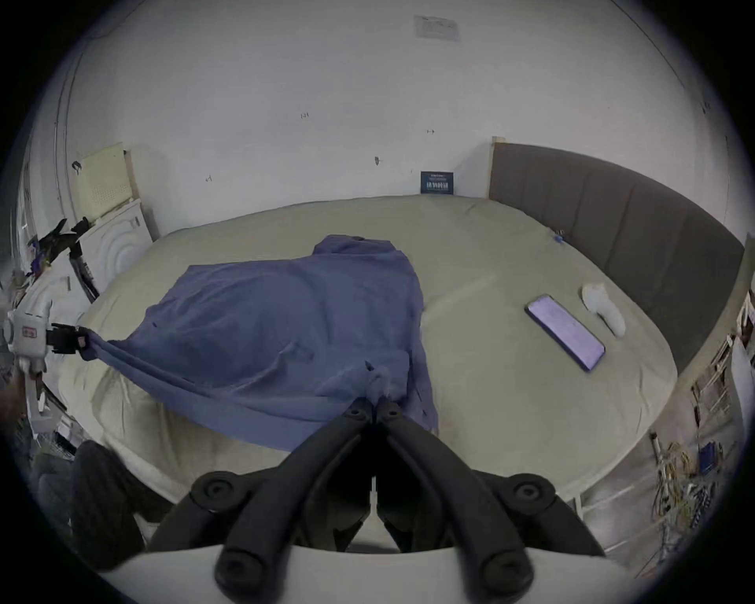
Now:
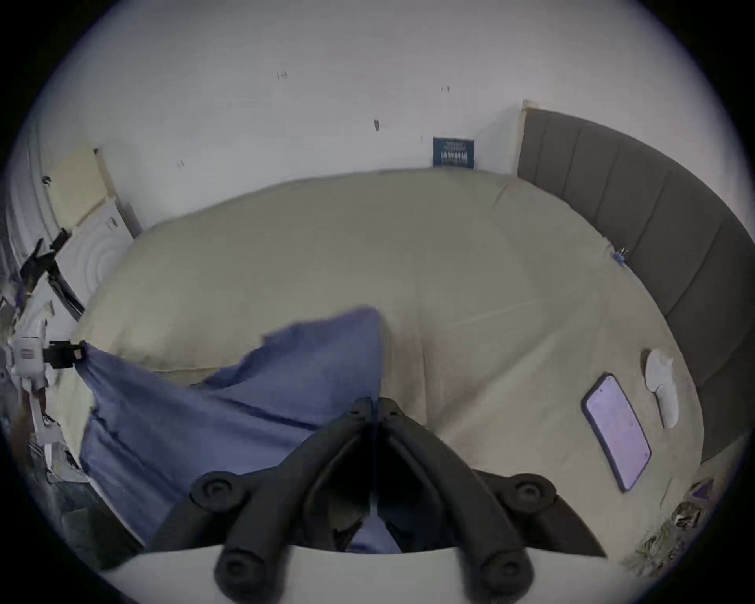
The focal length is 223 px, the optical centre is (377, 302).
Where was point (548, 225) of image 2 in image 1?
[503, 224]
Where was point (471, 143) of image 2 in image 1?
[451, 174]
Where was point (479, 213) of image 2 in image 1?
[451, 220]
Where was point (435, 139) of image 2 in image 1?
[423, 172]
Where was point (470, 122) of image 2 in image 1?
[450, 158]
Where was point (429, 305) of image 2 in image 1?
[415, 261]
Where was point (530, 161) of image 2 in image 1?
[496, 185]
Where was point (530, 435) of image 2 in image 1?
[486, 319]
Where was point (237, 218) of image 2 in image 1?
[265, 224]
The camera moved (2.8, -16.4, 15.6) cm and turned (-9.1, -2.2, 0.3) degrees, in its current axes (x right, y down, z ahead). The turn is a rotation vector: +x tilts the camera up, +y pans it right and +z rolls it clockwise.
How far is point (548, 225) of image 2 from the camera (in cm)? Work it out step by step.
Match in image 1: (503, 224)
Lens distortion: too large to triangulate
Depth ≈ 39.2 cm
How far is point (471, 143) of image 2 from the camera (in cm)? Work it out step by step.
Match in image 1: (451, 174)
Lens distortion: too large to triangulate
Depth ≈ 71.7 cm
